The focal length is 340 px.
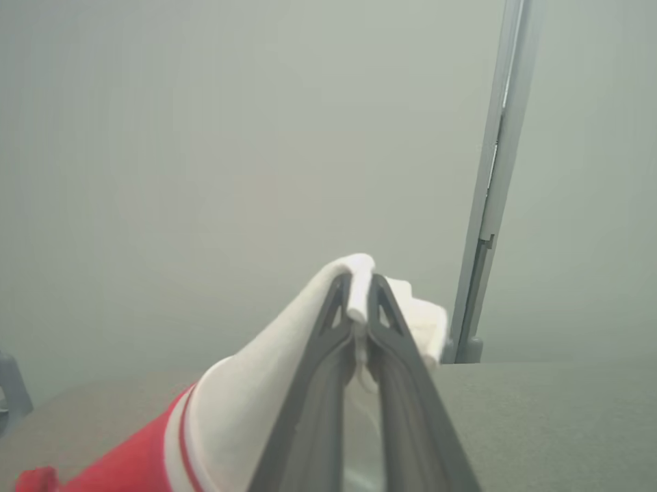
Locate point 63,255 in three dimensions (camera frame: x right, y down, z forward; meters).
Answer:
(-0.483, 0.019, 0.656)

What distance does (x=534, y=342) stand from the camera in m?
0.78

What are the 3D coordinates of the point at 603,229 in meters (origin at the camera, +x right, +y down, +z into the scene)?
(0.618, -0.040, 0.689)

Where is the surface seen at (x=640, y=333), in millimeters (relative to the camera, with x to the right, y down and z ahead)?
(824, 232, 779)

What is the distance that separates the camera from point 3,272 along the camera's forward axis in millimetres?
659

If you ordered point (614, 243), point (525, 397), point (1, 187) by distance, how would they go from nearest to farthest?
point (525, 397)
point (1, 187)
point (614, 243)

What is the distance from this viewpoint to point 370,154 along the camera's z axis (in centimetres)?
62.9

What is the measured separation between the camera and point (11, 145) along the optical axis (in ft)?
1.95

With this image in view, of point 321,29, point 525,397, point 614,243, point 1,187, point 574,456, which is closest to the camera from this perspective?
point 574,456

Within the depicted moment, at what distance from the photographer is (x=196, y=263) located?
0.67 metres

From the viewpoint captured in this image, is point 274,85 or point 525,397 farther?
point 274,85

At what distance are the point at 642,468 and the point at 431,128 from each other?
1.873 feet

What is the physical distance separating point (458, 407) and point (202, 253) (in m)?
0.52

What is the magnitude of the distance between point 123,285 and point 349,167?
1.601 ft

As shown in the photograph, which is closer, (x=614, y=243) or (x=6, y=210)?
(x=6, y=210)

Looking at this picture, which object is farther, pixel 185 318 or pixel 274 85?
pixel 185 318

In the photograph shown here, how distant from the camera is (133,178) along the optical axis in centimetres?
62.0

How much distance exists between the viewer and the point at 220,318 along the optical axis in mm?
713

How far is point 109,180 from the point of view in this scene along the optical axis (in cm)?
61.9

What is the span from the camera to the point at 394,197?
656 mm

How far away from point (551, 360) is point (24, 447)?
1.00 metres

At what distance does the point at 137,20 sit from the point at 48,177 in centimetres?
30.1

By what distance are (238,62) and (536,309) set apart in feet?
2.65
